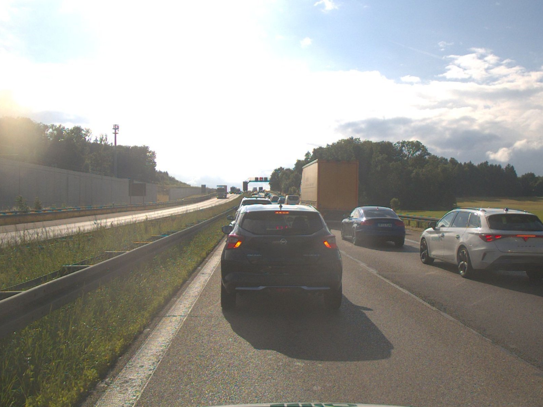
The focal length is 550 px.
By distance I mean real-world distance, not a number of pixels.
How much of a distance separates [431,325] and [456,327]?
0.30 m

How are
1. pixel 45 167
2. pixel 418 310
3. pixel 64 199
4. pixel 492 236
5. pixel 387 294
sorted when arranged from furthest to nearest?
pixel 64 199 > pixel 45 167 > pixel 492 236 > pixel 387 294 > pixel 418 310

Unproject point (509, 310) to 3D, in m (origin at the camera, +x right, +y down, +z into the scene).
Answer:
(3.44, 1.47, 7.86)

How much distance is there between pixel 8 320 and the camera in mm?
4429

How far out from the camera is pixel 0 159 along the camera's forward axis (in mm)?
53971

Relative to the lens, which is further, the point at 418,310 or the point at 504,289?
the point at 504,289

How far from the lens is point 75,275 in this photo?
5899mm

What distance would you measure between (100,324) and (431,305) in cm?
483

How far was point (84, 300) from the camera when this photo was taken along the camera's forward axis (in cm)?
546

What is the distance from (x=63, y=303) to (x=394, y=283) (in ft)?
21.3

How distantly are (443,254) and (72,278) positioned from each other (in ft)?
29.2

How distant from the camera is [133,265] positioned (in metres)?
8.70

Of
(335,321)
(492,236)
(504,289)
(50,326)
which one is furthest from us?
(492,236)

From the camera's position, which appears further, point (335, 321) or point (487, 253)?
point (487, 253)

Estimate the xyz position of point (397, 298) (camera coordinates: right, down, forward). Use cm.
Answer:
(201, 145, 872)

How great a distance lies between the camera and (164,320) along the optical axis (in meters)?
7.05

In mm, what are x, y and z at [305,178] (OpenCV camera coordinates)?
(2555, -1828, 41549)

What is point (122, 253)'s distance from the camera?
8.86m

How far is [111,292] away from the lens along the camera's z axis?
7.16 m

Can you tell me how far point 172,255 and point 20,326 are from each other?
311 inches

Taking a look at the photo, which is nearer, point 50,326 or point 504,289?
point 50,326

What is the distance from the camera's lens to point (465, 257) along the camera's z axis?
11596mm

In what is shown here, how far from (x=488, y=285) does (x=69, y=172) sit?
70.7 m
